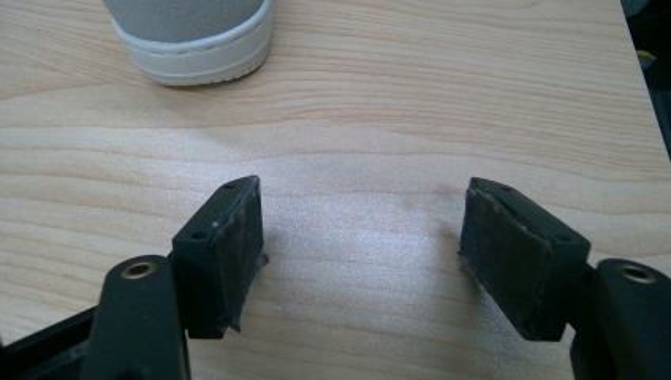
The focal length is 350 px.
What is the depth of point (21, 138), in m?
0.13
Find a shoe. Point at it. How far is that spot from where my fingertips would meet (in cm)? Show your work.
Where the fingertips would meet: at (362, 209), depth: about 11.2 cm
Shoe: at (197, 41), depth: about 11.9 cm
Forward = object depth - fingertip depth = 11.9 - 11.2 = 0.7 cm
Right of the fingertips: about -5.7 cm
Down from the fingertips: about -5.8 cm
Distance = sqrt(forward^2 + right^2 + down^2) = sqrt(0.7^2 + (-5.7)^2 + (-5.8)^2) = 8.2 cm
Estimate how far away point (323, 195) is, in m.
0.12
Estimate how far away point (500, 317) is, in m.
0.10
